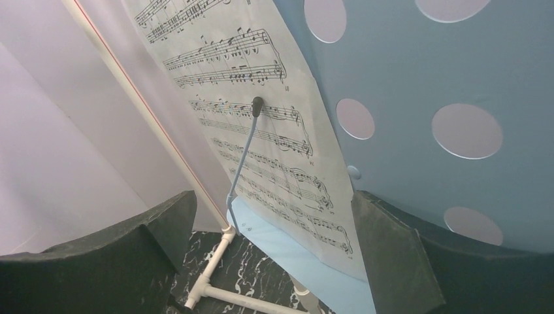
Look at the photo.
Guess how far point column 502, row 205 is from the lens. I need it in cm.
9.1
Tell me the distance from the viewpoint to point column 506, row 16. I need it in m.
0.062
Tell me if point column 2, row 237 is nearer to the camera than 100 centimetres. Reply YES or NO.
YES
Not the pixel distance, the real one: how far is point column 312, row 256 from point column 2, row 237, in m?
0.827
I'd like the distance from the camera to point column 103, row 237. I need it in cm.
8.5
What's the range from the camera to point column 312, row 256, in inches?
10.0
